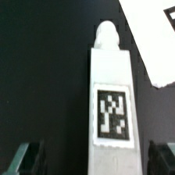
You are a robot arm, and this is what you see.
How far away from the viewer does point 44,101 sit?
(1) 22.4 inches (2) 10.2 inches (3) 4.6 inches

3

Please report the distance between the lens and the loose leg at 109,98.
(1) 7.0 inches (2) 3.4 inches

2

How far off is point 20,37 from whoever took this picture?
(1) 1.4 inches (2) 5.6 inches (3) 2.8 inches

2

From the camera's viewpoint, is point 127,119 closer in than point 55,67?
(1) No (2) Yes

2

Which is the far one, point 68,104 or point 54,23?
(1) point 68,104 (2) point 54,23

2

